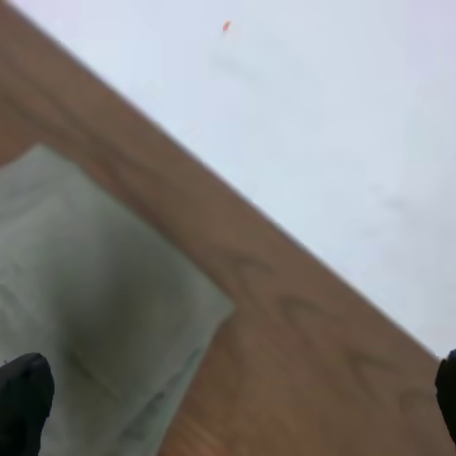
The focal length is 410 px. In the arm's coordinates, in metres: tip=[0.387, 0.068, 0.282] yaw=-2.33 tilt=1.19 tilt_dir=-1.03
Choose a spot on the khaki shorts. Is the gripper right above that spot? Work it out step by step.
Khaki shorts: pixel (29, 291)
Spot straight below the gripper: below the image
Gap right in the image ≈ -0.037 m
Gap up in the image ≈ 0.129 m
Image right, in the arm's axes = (cos(yaw), sin(yaw)) = (cos(-2.33), sin(-2.33)) = (-0.688, -0.725)
Image up, in the arm's axes = (-sin(yaw), cos(yaw)) = (0.725, -0.688)
Move = gap right × image right + gap up × image up = -0.037 × (-0.688, -0.725) + 0.129 × (0.725, -0.688) = (0.119, -0.062) m
New position = tip + move = (0.387, 0.068) + (0.119, -0.062) = (0.506, 0.006) m
Length of the move = √(0.119² + (-0.062)²) = 0.134 m
Lined up (within 0.02 m)? 0.134 ≥ 0.02, so no
